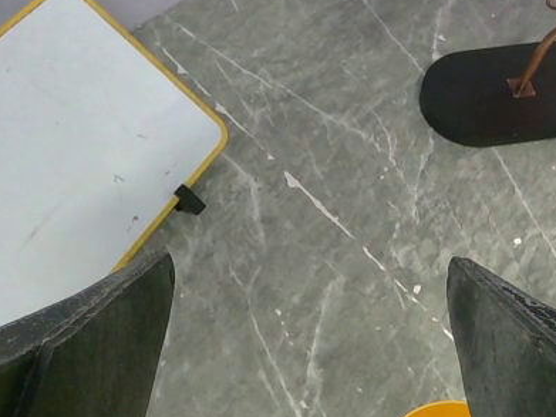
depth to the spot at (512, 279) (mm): 505
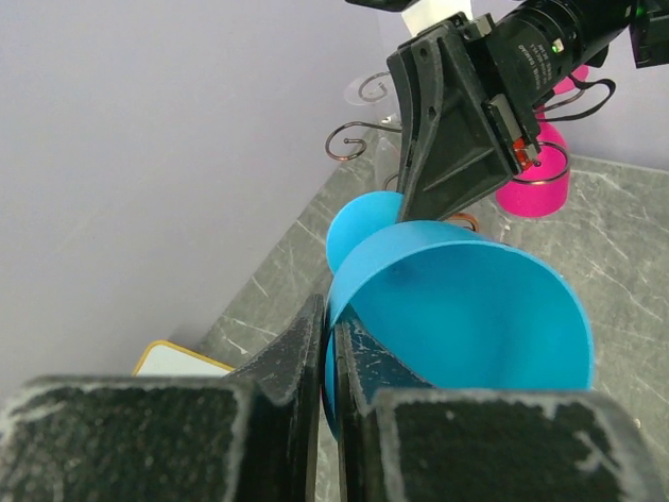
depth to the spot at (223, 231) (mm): 712
